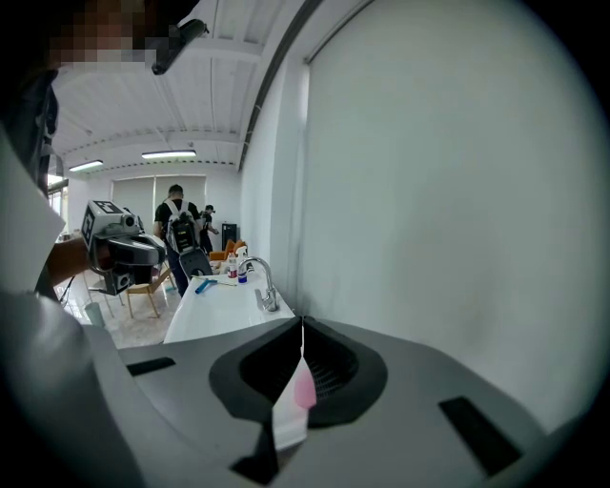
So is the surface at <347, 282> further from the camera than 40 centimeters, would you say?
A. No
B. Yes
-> B
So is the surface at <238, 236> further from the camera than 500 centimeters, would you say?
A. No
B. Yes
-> A
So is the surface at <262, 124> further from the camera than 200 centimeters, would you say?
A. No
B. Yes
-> A
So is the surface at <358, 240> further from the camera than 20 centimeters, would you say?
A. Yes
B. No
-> A
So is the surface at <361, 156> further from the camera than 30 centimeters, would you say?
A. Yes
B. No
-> A
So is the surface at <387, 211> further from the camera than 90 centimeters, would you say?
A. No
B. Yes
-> A
